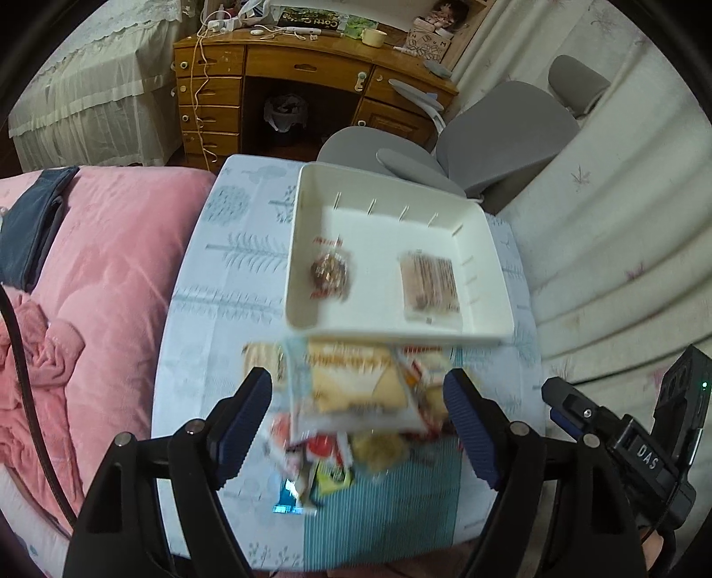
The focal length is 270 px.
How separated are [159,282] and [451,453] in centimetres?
61.4

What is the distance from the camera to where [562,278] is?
45.3cm

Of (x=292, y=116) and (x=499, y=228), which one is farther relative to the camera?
(x=292, y=116)

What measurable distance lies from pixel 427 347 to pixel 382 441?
0.516ft

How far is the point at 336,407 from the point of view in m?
0.263

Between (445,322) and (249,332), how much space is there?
290 millimetres

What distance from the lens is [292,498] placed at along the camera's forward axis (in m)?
0.268

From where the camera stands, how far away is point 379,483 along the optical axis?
30.5cm

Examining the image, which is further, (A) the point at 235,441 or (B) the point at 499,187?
(B) the point at 499,187

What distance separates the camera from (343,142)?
2.782ft

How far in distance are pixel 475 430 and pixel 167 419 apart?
346mm

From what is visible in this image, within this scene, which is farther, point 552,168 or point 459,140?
point 459,140

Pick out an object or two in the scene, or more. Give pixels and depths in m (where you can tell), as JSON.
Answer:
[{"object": "wooden desk", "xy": [307, 85]}, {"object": "dark blue cloth", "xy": [31, 227]}, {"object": "flat brownish packet", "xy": [430, 285], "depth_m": 0.388}, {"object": "white tray", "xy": [307, 311], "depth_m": 0.360}, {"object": "grey office chair", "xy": [503, 138], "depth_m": 0.576}, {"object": "pink quilt", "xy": [98, 276]}]

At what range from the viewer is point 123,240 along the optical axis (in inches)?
17.12

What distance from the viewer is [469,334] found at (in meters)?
0.320

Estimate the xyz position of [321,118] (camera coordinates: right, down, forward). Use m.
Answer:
(-0.201, -1.094, 1.362)

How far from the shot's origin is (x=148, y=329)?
42.6cm

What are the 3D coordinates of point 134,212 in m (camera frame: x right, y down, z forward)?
(-0.513, -0.208, 0.459)
